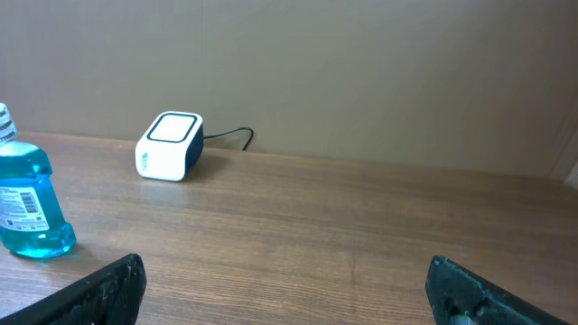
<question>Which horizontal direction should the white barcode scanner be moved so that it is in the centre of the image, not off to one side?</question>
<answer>right</answer>
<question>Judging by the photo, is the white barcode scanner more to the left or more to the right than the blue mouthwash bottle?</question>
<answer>right</answer>
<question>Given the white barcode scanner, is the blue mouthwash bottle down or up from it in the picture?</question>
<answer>down</answer>
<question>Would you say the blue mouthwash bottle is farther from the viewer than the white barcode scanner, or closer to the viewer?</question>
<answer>closer</answer>
